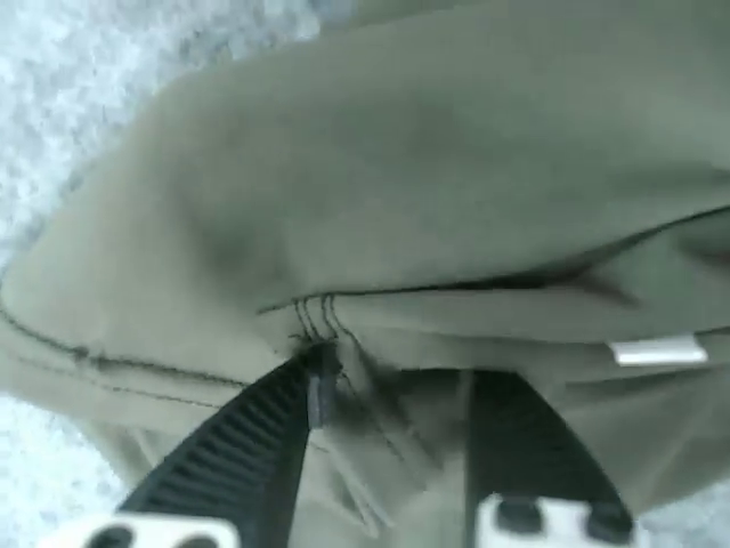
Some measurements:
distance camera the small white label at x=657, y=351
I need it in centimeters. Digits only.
10.5
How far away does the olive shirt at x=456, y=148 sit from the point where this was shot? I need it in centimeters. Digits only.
9.8
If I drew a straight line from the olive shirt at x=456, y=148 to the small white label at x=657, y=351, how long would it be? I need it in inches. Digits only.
2.3
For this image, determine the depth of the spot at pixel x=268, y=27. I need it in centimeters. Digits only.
10.4
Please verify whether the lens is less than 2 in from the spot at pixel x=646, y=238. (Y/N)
N
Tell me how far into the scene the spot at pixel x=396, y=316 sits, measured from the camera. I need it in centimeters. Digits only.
10.9
